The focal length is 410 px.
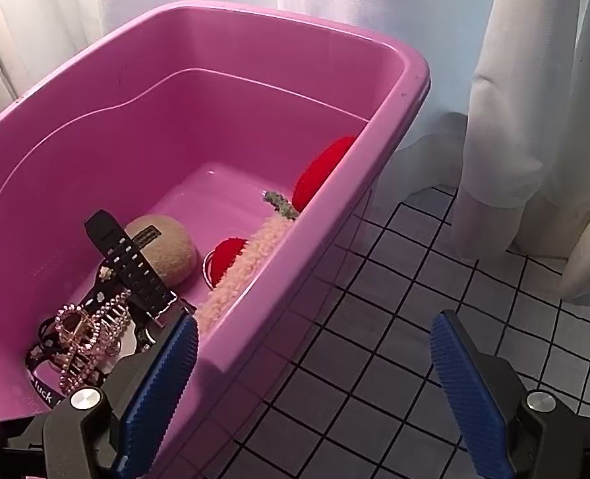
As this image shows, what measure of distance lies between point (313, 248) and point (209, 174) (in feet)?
1.007

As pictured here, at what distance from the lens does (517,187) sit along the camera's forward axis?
291 millimetres

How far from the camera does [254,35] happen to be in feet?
0.962

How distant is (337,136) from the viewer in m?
0.317

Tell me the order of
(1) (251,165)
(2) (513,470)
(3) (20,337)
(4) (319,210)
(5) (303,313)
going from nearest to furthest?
(2) (513,470) → (4) (319,210) → (5) (303,313) → (3) (20,337) → (1) (251,165)

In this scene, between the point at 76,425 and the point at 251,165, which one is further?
the point at 251,165

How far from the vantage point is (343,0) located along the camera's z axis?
255mm

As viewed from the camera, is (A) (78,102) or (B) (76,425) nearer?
(B) (76,425)

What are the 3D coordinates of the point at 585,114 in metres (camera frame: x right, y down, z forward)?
(0.214, -0.091, 0.233)

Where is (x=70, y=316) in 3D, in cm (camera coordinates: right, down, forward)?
(-18.6, 6.5, 29.6)

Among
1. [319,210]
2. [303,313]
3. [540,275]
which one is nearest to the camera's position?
[319,210]

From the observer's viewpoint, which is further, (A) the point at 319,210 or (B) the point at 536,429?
(A) the point at 319,210

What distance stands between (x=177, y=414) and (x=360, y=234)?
0.289 m

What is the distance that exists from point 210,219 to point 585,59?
35.9 centimetres

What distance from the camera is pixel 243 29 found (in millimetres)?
295

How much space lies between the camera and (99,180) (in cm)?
33.3

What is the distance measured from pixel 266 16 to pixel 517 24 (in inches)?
7.18

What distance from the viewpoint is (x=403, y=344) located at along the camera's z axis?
0.318 metres

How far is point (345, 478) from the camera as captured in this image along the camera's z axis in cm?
26.0

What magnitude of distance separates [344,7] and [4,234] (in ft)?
1.035

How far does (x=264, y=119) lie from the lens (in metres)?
0.353

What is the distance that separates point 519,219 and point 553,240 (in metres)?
0.048

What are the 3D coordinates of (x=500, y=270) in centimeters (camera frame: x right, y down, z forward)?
(19.4, 3.1, 35.0)
